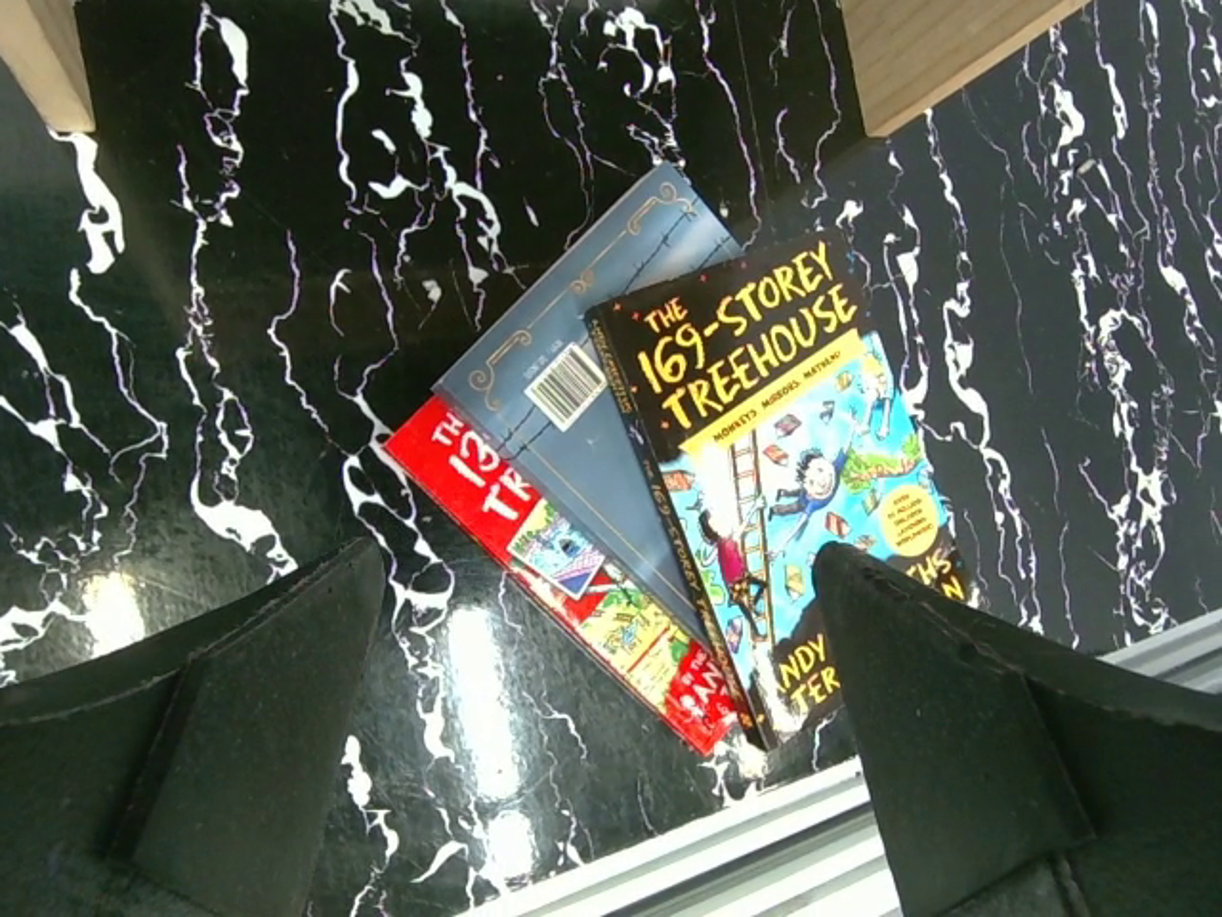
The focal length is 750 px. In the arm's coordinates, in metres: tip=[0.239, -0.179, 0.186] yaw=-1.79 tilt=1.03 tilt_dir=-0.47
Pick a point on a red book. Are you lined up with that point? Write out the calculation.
Red book: at (548, 558)
Where the gripper would land if lowered vertically: (442, 552)
Error right in the image: about 0.041 m
Error up in the image: about -0.001 m
Image right, in the arm's axes = (cos(yaw), sin(yaw)) = (cos(-1.79), sin(-1.79)) = (-0.217, -0.976)
Image up, in the arm's axes = (-sin(yaw), cos(yaw)) = (0.976, -0.217)
Move = error right * image right + error up * image up = 0.041 * (-0.217, -0.976) + (-0.001) * (0.976, -0.217) = (-0.010, -0.040) m
Target = tip + move = (0.239, -0.179) + (-0.010, -0.040) = (0.229, -0.219) m
Distance to move = sqrt((-0.010)^2 + (-0.040)^2) = 0.041 m
Lined up (within 0.02 m)? 0.041 >= 0.02, so no
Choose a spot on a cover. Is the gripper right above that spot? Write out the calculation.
Cover: at (753, 383)
Where the gripper would land if lowered vertically: (442, 552)
Error right in the image: about 0.117 m
Error up in the image: about 0.073 m
Image right, in the arm's axes = (cos(yaw), sin(yaw)) = (cos(-1.79), sin(-1.79)) = (-0.217, -0.976)
Image up, in the arm's axes = (-sin(yaw), cos(yaw)) = (0.976, -0.217)
Move = error right * image right + error up * image up = 0.117 * (-0.217, -0.976) + 0.073 * (0.976, -0.217) = (0.046, -0.130) m
Target = tip + move = (0.239, -0.179) + (0.046, -0.130) = (0.285, -0.309) m
Distance to move = sqrt(0.046^2 + (-0.130)^2) = 0.138 m
Lined up (within 0.02 m)? 0.138 >= 0.02, so no
